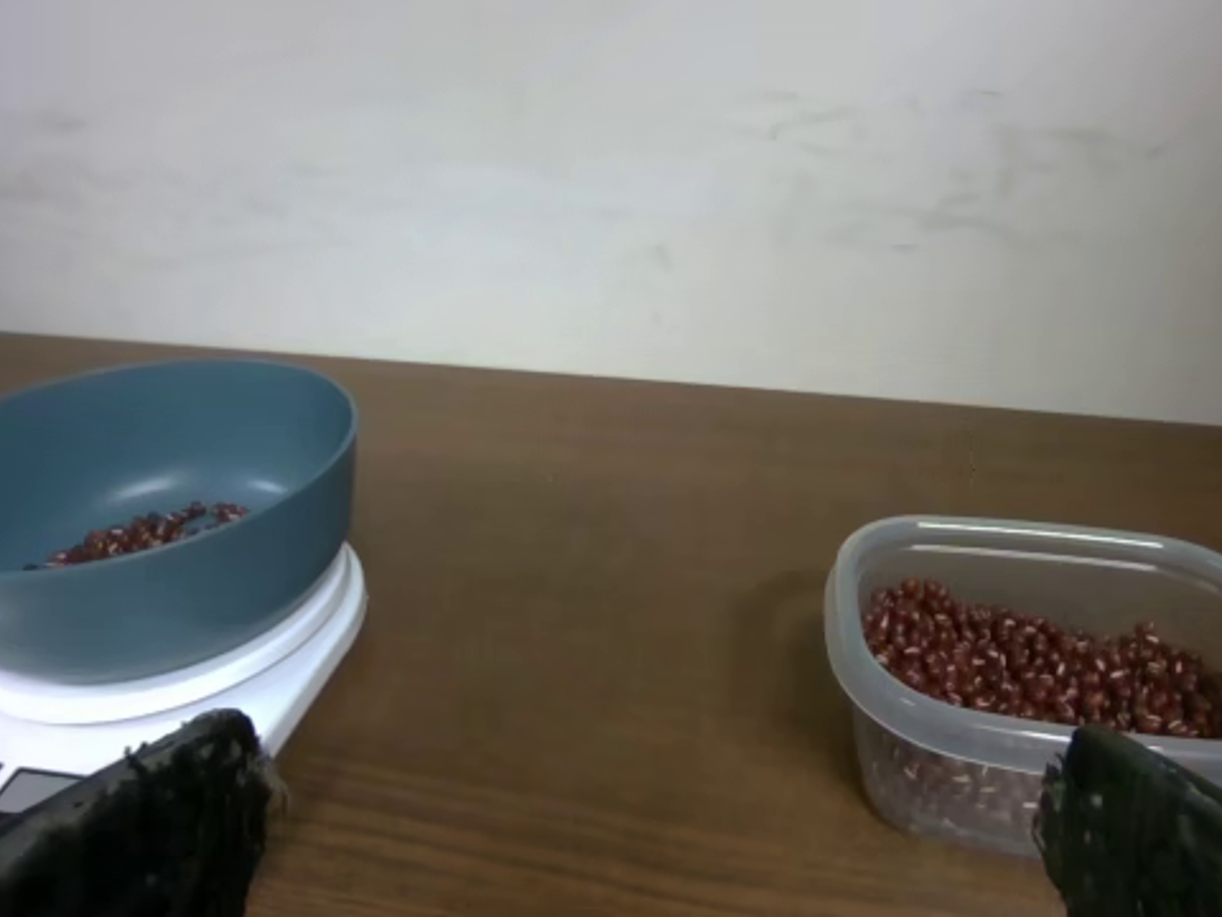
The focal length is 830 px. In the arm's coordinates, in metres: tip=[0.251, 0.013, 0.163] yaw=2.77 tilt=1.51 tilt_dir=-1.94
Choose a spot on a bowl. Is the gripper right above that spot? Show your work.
Bowl: at (118, 444)
Spot straight below the gripper: below the image
Offset right in the image ≈ -0.251 m
Offset up in the image ≈ 0.265 m
Image right, in the arm's axes = (cos(yaw), sin(yaw)) = (cos(2.77), sin(2.77)) = (-0.932, 0.363)
Image up, in the arm's axes = (-sin(yaw), cos(yaw)) = (-0.363, -0.932)
Move = offset right · image right + offset up · image up = -0.251 · (-0.932, 0.363) + 0.265 · (-0.363, -0.932) = (0.138, -0.338) m
New position = tip + move = (0.251, 0.013) + (0.138, -0.338) = (0.389, -0.325) m
Length of the move = √(0.138² + (-0.338)²) = 0.365 m
Lined up (within 0.02 m)? 0.365 ≥ 0.02, so no
